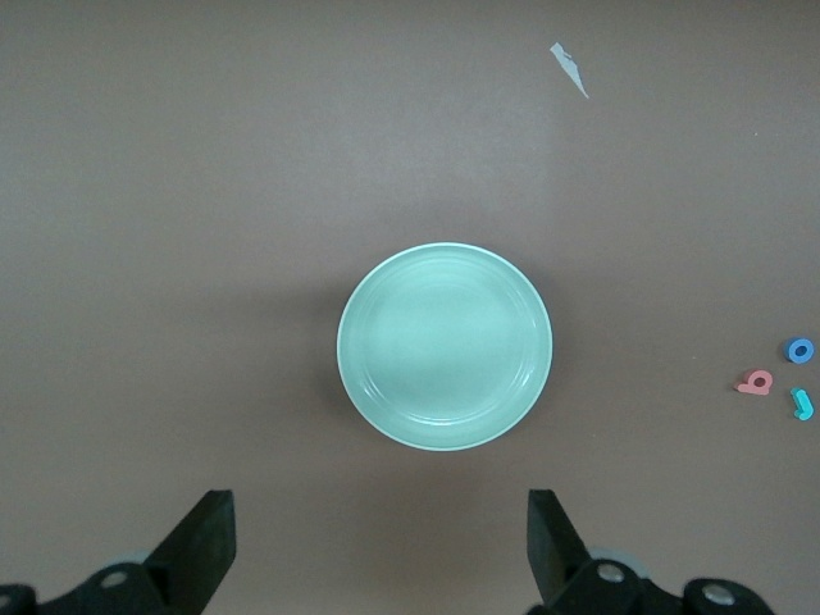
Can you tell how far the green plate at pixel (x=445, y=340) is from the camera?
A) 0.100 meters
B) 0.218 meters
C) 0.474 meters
C
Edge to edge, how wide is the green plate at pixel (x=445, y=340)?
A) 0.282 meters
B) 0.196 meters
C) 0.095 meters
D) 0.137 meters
B
